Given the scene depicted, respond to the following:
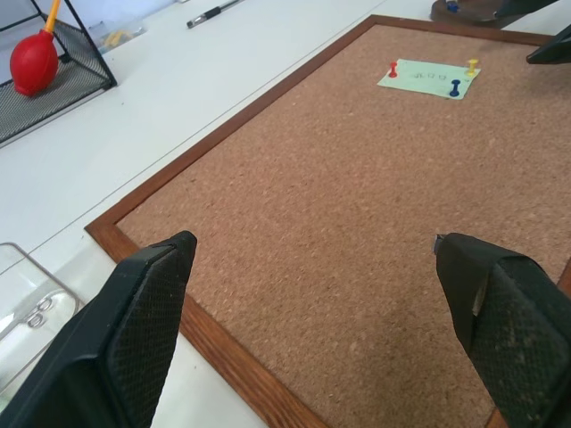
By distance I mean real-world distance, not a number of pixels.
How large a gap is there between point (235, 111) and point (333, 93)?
0.100 metres

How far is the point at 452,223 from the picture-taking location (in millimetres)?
207

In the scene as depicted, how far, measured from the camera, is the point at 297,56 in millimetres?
413

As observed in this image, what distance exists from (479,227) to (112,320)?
0.655 feet

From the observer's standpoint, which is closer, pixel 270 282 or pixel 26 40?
pixel 270 282

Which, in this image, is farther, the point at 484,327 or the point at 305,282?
the point at 305,282

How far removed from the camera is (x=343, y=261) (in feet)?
0.671

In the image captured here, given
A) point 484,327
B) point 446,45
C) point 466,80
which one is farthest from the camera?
point 446,45

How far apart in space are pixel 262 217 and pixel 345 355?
0.350ft

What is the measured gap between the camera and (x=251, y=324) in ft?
0.624

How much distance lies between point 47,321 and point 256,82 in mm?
299

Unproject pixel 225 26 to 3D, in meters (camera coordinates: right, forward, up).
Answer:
(-0.094, 0.532, 0.291)

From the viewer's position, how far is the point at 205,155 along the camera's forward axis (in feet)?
0.983

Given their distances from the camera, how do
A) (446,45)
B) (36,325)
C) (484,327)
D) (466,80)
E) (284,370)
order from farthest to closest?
1. (446,45)
2. (466,80)
3. (36,325)
4. (284,370)
5. (484,327)

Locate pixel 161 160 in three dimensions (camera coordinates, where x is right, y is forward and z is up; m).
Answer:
(-0.117, 0.326, 0.052)

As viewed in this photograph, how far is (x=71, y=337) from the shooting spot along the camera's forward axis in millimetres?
59

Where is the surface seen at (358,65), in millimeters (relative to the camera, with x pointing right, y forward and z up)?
(71, 350, 151)

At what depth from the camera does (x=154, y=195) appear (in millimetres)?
278

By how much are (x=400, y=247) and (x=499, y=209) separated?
0.210 feet

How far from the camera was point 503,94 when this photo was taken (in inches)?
10.85

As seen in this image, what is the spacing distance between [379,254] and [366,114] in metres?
0.140

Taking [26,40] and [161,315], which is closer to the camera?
[161,315]

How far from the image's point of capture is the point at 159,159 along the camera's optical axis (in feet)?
1.075
